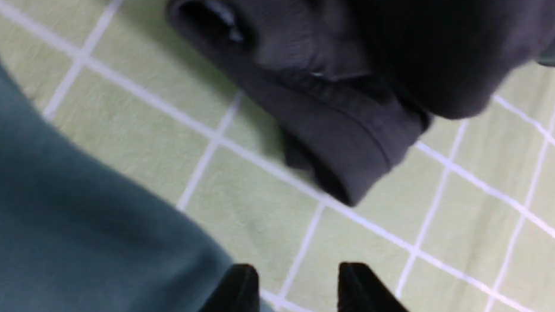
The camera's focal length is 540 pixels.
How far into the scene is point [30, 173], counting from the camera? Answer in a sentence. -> Along the camera's viewing axis, point [30, 173] is 0.154 meters out.
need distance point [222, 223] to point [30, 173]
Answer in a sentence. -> The distance from point [222, 223] to point [30, 173] is 0.062 meters.
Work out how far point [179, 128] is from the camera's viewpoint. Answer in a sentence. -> The camera is separated from point [179, 128] by 0.178 meters.
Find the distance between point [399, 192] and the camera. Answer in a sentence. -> Relative to the camera, point [399, 192] sits at a depth of 0.219 meters.
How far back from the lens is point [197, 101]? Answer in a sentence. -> Seen from the camera, point [197, 101] lies at a depth of 0.181 meters.
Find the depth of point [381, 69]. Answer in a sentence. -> Relative to the camera, point [381, 69] sits at a depth of 0.188 meters.
